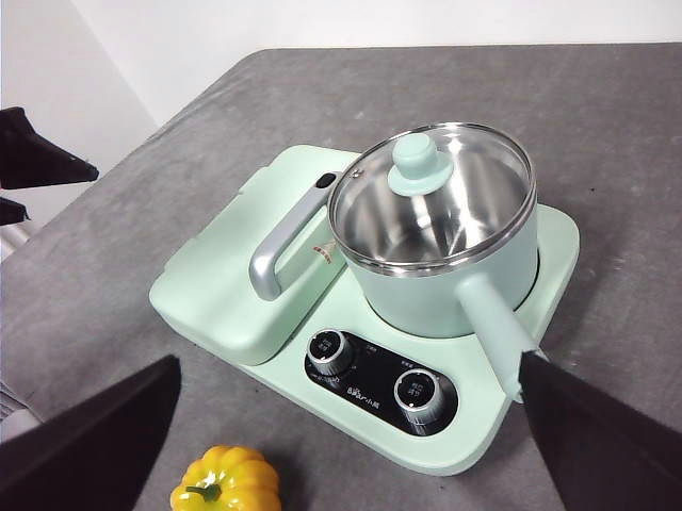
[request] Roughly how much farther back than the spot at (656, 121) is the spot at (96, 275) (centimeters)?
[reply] 14.8 centimeters.
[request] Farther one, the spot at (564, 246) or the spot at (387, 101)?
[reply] The spot at (387, 101).
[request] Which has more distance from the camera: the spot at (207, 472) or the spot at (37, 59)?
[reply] The spot at (37, 59).
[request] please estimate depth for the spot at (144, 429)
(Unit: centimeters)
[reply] 10.4 centimeters.
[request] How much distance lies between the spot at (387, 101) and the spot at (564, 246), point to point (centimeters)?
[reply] 43.3 centimeters.
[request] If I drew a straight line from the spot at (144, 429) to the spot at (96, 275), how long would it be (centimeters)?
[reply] 65.9 centimeters.
